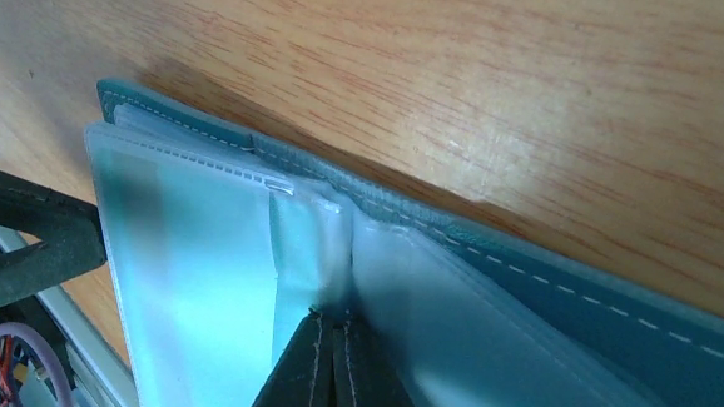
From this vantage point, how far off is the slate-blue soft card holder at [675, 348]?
It's roughly 0.055 metres from the lens.
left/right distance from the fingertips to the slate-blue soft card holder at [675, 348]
For the slate-blue soft card holder at [675, 348]: 0.039 metres to the right.
